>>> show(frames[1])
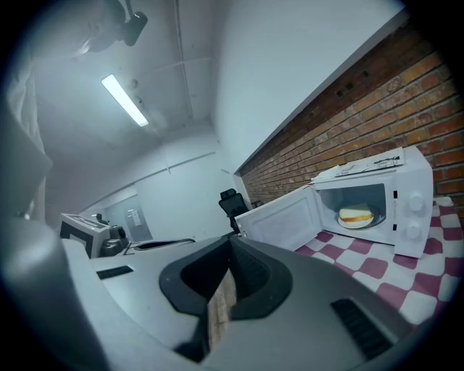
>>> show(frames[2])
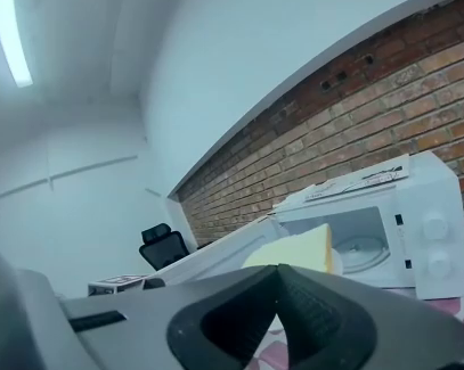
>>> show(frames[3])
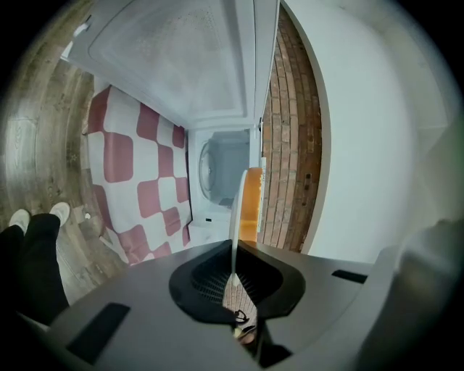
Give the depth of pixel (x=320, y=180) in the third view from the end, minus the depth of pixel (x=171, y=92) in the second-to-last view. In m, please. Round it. -1.1
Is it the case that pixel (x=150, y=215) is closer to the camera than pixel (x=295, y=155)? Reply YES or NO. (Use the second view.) NO
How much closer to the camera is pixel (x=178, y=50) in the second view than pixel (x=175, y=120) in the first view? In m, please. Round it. 1.2
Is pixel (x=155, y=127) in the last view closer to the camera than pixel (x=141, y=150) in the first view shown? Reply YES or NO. YES
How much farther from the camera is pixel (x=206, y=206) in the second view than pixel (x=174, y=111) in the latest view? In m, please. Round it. 1.6
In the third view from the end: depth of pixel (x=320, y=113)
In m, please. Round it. 0.5
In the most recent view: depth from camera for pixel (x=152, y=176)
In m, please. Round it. 0.2
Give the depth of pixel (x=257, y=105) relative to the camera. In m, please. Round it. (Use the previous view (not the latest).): 0.7
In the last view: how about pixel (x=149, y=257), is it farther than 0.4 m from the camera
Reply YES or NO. NO
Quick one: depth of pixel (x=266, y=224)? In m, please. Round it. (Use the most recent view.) 0.7
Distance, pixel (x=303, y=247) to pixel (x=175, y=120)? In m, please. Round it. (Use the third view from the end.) 3.4
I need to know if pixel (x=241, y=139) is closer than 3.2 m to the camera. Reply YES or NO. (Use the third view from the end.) YES
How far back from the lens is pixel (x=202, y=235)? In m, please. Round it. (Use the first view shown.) 2.5
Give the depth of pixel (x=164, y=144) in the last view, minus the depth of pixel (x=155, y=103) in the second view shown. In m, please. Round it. -1.6
